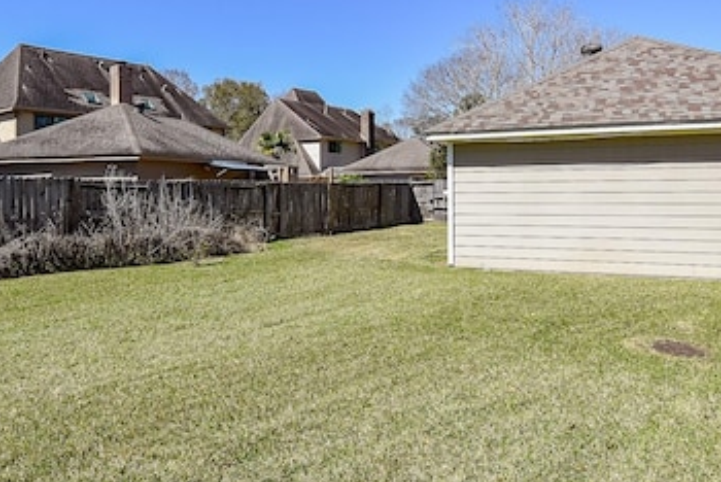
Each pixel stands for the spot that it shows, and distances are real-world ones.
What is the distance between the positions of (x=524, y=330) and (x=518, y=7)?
30.3 meters

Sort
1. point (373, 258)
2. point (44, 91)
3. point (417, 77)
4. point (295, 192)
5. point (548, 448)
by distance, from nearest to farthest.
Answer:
1. point (548, 448)
2. point (373, 258)
3. point (295, 192)
4. point (44, 91)
5. point (417, 77)

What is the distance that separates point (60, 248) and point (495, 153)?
766cm

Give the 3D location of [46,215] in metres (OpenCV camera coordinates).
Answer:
(-5.86, -0.49, 11.10)

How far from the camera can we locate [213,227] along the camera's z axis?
41.6 feet

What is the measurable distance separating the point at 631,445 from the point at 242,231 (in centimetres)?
1104

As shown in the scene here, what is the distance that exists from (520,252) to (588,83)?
3.23 m

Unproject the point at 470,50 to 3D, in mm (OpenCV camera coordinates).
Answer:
(6189, -10848, 34655)

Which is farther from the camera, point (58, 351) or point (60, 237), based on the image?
point (60, 237)

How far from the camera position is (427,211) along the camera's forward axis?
2264 centimetres

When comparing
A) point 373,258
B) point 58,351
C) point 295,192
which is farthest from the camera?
point 295,192

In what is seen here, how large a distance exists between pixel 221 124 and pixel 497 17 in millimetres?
18475

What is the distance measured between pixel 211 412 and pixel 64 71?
35626 millimetres

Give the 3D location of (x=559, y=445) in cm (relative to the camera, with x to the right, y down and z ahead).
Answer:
(110, 113, 356)

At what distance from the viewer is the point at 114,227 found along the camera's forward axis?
37.2 feet

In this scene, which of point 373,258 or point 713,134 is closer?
point 713,134

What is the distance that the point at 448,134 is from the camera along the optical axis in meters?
10.5

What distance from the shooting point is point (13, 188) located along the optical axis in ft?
35.0

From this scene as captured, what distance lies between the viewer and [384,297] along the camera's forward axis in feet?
25.9

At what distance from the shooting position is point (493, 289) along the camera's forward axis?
27.7ft

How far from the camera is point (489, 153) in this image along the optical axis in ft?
34.2

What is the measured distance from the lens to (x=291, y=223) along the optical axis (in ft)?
55.3

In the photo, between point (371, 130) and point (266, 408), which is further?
point (371, 130)
